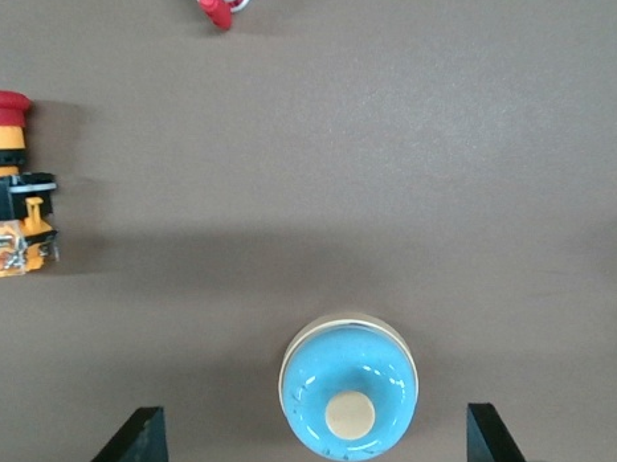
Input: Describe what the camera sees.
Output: The camera looks down on a plain grey-brown surface with soft shadows across it. A round, shiny blue object with a cream centre and rim sits near the bottom, with two dark gripper fingers at the bottom edge. Part of an orange, black and red object shows at the left edge, and a small red and white item is cut off at the top.
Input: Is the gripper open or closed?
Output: It's open.
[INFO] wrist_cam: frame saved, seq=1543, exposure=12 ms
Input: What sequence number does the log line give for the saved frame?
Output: The sequence number is 1543.
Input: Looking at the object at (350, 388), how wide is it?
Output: about 60mm
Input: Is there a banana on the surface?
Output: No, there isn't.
